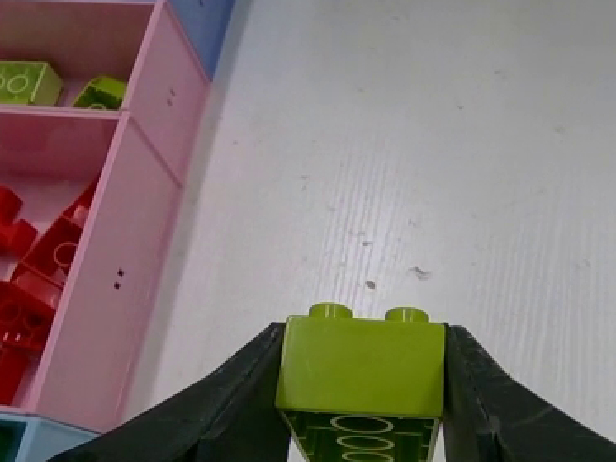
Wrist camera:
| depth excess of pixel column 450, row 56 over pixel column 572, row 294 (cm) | 8.1 |
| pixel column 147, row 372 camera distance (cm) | 35.1 |
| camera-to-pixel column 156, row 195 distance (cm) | 36.7 |
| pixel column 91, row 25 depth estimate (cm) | 39.4 |
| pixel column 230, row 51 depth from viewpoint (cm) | 43.9 |
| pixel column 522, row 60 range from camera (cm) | 39.3 |
